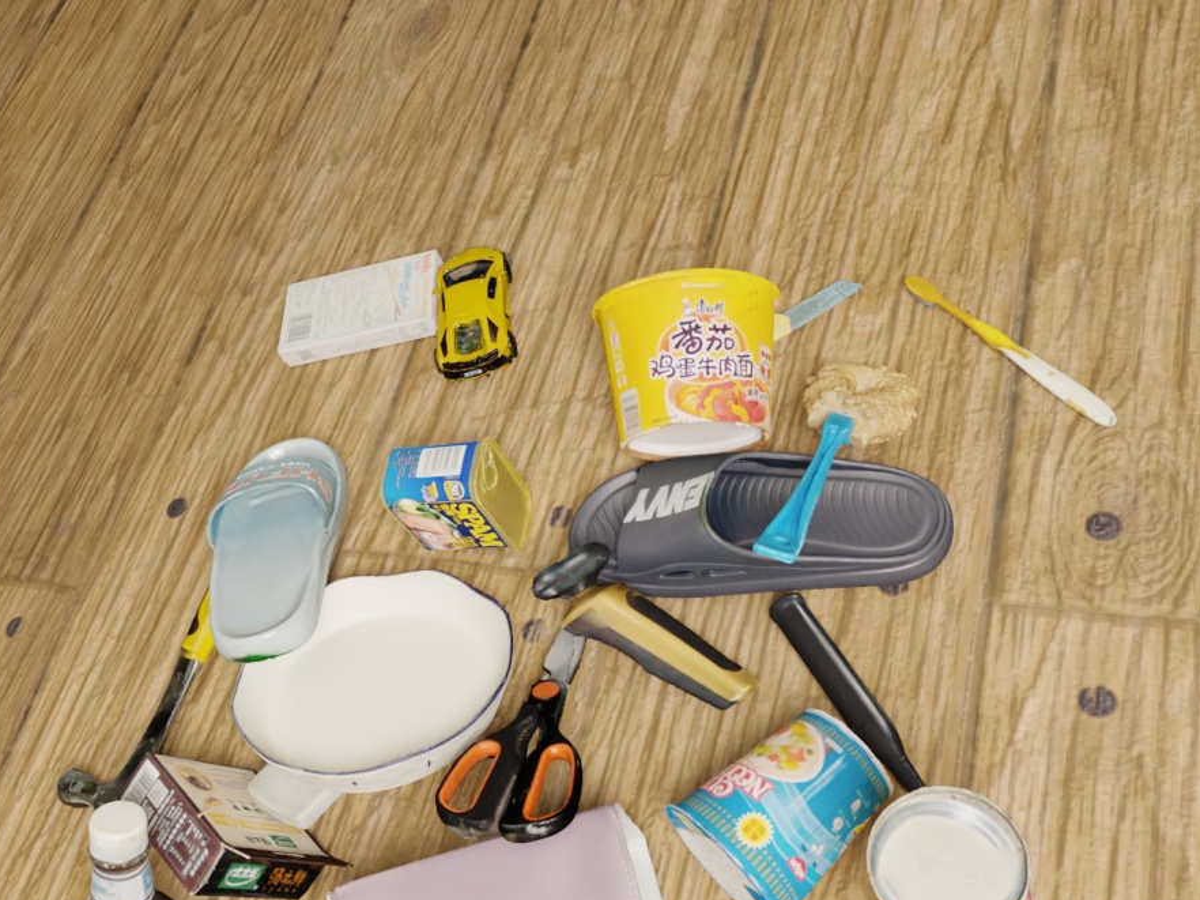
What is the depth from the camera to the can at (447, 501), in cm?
96.0
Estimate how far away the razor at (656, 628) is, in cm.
85.8
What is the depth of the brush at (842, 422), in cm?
83.0
